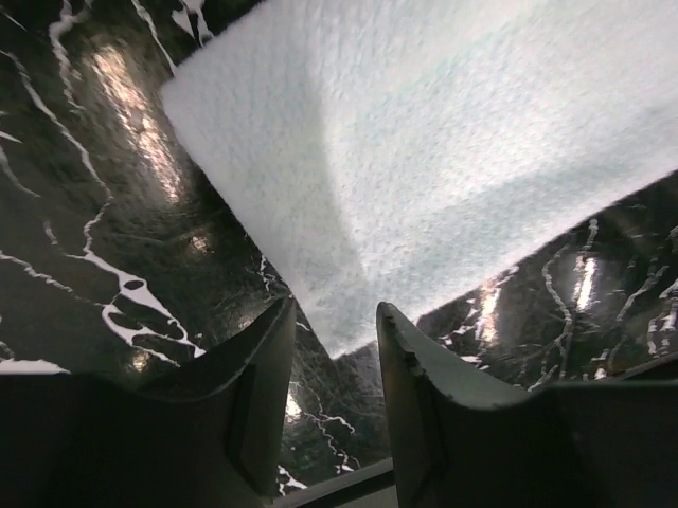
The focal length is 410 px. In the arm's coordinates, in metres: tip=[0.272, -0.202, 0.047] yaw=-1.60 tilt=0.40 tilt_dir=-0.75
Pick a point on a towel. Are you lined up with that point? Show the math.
Towel: pixel (398, 147)
Going straight down, the gripper lands at: (323, 284)
Error right in the image ≈ 0.026 m
Error up in the image ≈ 0.053 m
Image right, in the arm's axes = (cos(yaw), sin(yaw)) = (cos(-1.60), sin(-1.60)) = (-0.029, -1.000)
Image up, in the arm's axes = (-sin(yaw), cos(yaw)) = (1.000, -0.029)
Move = error right * image right + error up * image up = 0.026 * (-0.029, -1.000) + 0.053 * (1.000, -0.029) = (0.052, -0.028) m
New position = tip + move = (0.272, -0.202) + (0.052, -0.028) = (0.324, -0.230) m
Length of the move = sqrt(0.052^2 + (-0.028)^2) = 0.059 m
Lined up (within 0.02 m)? 0.059 >= 0.02, so no
